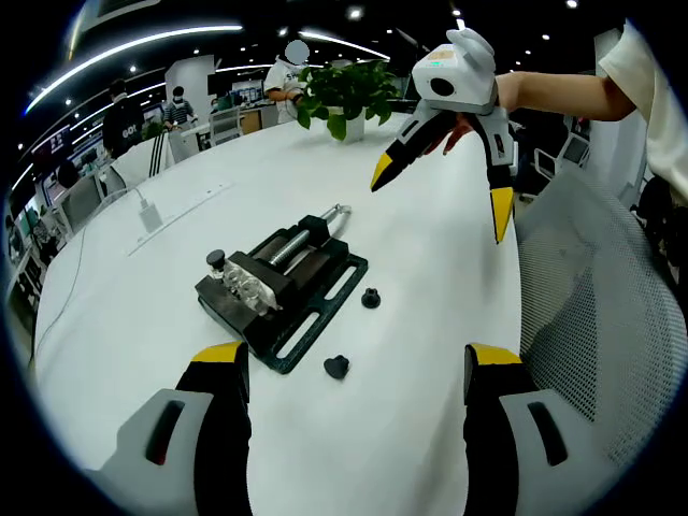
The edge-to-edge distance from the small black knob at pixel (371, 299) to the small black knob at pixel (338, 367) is 5.9cm.
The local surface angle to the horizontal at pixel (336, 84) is 69°.
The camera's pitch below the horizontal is 42°.
